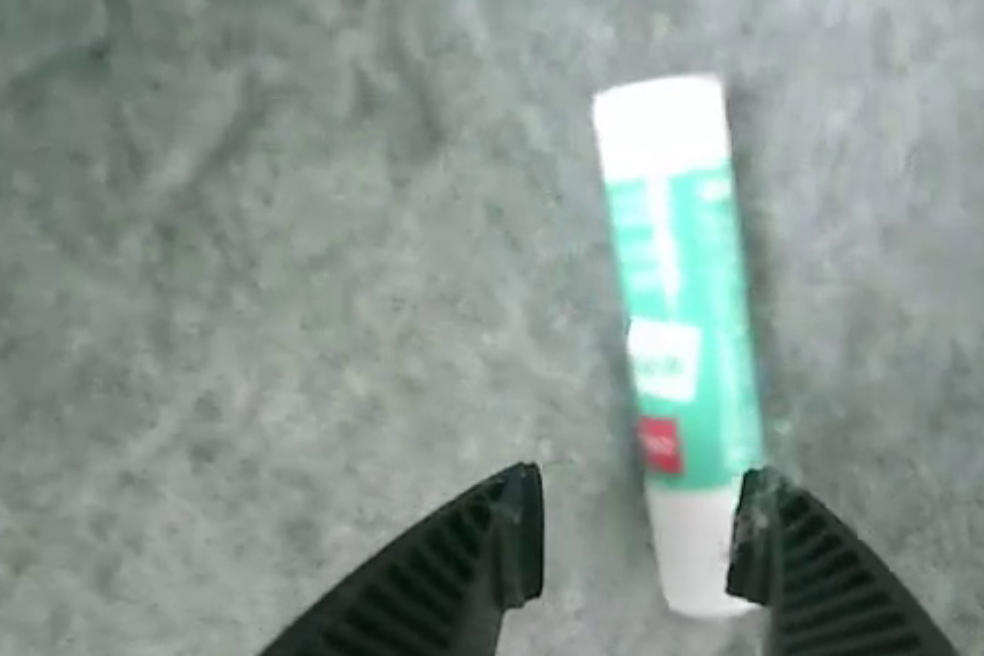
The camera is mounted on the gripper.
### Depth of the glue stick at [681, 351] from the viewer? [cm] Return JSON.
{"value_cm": 13.7}

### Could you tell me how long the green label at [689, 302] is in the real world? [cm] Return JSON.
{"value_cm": 4.9}

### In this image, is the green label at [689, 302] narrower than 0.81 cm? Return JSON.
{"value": false}

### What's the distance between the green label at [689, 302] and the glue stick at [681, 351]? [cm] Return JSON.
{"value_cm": 0.8}

